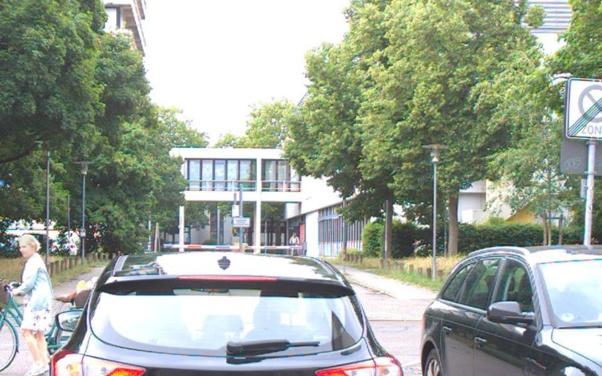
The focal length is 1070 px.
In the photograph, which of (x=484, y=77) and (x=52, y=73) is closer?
(x=52, y=73)

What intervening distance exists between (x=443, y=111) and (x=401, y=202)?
10636 millimetres

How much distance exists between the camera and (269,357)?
4.47m

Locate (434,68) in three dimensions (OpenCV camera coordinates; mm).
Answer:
(5292, -4545, 43888)

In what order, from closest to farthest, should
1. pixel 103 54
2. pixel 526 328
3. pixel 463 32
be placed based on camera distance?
pixel 526 328 < pixel 103 54 < pixel 463 32

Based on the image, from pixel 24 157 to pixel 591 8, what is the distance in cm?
2266

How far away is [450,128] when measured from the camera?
1700 inches

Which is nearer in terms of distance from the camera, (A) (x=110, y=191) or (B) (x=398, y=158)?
(B) (x=398, y=158)

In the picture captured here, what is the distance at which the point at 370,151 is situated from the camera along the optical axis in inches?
1825

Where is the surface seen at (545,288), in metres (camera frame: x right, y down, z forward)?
(1.75, 0.69, 7.88)

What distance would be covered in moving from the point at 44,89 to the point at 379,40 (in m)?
23.8

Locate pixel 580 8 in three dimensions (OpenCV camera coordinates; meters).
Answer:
(6.60, -4.06, 26.47)

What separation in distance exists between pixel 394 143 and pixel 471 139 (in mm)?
3095

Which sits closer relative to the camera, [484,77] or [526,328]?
[526,328]

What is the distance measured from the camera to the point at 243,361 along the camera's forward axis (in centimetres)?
455

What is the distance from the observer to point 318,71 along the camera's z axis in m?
49.3

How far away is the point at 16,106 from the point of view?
28552 millimetres

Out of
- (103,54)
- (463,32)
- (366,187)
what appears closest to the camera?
(103,54)

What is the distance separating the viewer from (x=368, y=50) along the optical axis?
5088 cm

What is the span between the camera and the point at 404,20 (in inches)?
1812

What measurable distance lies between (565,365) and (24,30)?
23986 mm

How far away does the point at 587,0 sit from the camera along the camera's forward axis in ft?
88.0

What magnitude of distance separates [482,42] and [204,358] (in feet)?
134
